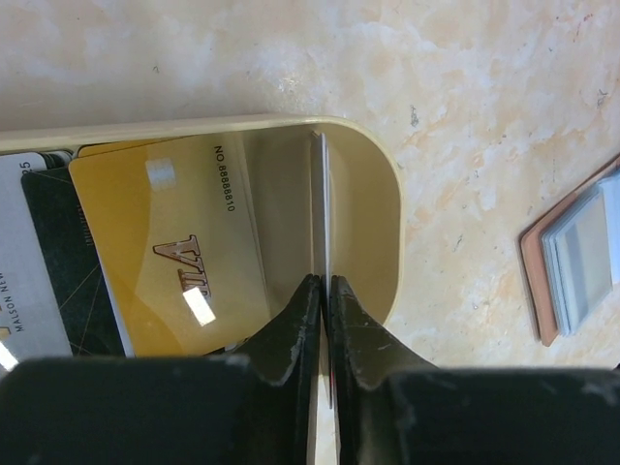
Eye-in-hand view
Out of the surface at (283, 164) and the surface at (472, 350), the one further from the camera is the surface at (472, 350).
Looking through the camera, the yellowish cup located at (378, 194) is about 157 millimetres away.
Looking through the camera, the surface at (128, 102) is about 150 millimetres away.
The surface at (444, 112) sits 211 millimetres from the camera.
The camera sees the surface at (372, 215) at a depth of 163 millimetres.
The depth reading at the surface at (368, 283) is 172 millimetres.
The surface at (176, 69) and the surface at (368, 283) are 110 millimetres apart.
